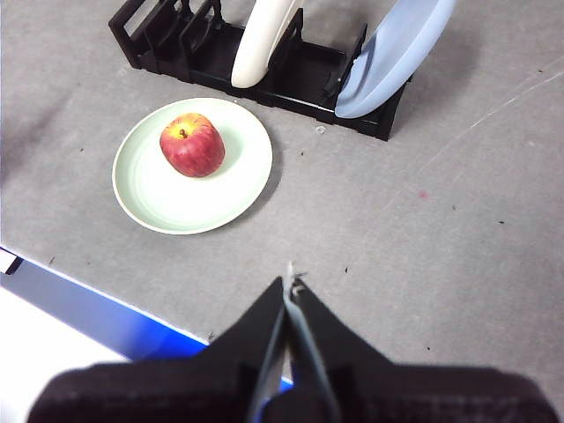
Find the depth of the spot at pixel (454, 337). Report lengths in metres.
Answer:
About 0.41 m.
At what distance from the camera does the spot at pixel (487, 168) appear, in metres?
Answer:
About 0.49 m.
Find the distance between the spot at pixel (199, 215) and the camera. Report lengths in metres.
Answer:
About 0.48 m.
which one is more distant the spot at pixel (312, 114) or the spot at pixel (393, 66)
Answer:
The spot at pixel (312, 114).
How far is the spot at pixel (536, 198) from where the picture was taken, in metres?
Answer:
About 0.47 m.
what's the real distance the spot at pixel (37, 335) to the spot at pixel (487, 168)
Report lengths in metres.
Answer:
About 0.55 m.
Need depth of the spot at pixel (37, 335) from the camera. Report lengths in metres.
Answer:
About 0.43 m.
